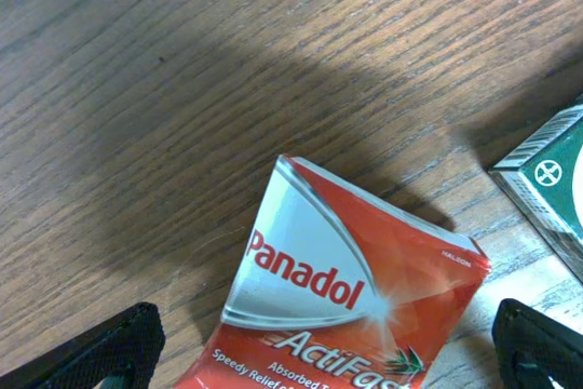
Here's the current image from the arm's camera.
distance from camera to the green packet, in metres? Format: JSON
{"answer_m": 0.104}
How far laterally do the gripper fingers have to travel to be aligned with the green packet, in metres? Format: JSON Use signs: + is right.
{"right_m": 0.079}
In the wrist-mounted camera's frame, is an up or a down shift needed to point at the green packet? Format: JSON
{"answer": "up"}
